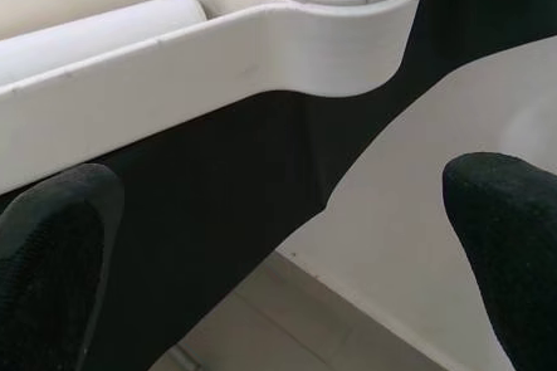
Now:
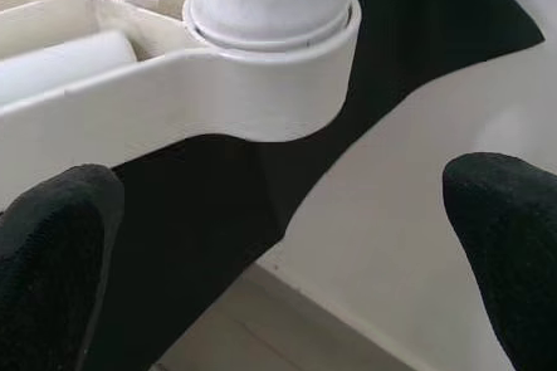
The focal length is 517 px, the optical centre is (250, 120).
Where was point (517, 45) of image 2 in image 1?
[555, 29]
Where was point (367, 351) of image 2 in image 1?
[384, 339]
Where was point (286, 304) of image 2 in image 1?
[303, 291]
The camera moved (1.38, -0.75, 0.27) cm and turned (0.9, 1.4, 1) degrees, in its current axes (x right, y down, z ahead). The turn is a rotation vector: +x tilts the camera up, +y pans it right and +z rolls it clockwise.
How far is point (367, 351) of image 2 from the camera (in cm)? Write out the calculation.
Same point in image 1: (384, 339)
Lens distortion: small
Without the rotation = (384, 339) rotated by (-0.9, -1.4, -1) degrees = (375, 345)
Shift in x = 375 - 367 = 8 px, too small to triangulate
Estimated depth ≈ 84.6 cm
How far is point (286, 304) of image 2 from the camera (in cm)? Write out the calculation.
Same point in image 1: (303, 291)
Lens distortion: small
Without the rotation = (303, 291) rotated by (-0.9, -1.4, -1) degrees = (294, 299)
Shift in x = 294 - 286 = 8 px, too small to triangulate
Estimated depth ≈ 87.7 cm
